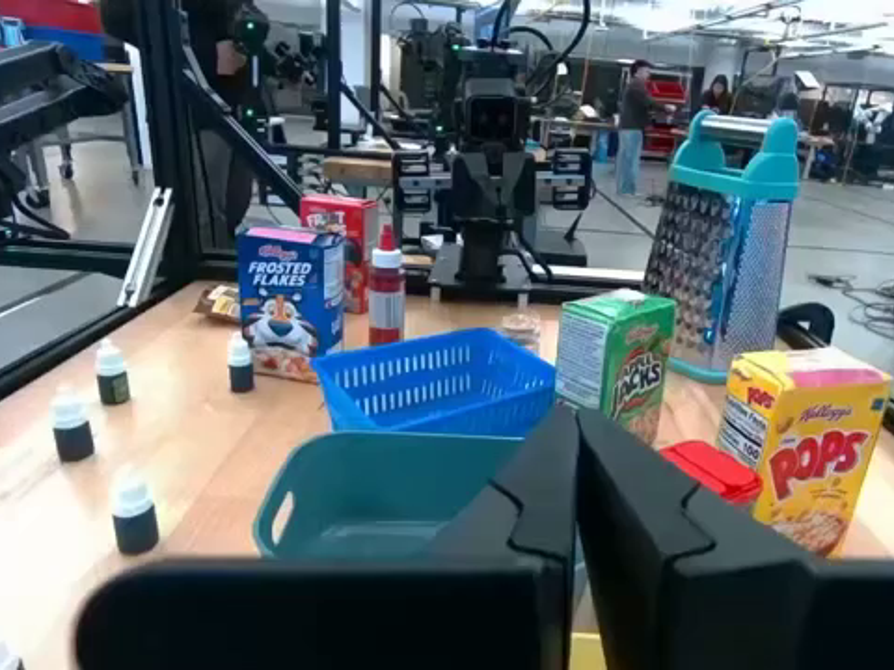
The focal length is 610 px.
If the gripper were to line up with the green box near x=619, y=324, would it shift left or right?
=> right
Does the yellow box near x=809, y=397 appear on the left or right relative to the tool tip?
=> right
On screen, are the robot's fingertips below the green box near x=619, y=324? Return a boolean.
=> true
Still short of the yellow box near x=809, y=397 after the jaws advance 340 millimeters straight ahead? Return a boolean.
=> false
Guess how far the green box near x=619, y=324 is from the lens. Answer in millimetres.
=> 366 millimeters
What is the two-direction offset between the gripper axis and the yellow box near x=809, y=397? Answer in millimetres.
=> right 133 millimeters, then down 81 millimeters
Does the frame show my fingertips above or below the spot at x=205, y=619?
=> above
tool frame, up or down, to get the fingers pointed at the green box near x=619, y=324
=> down
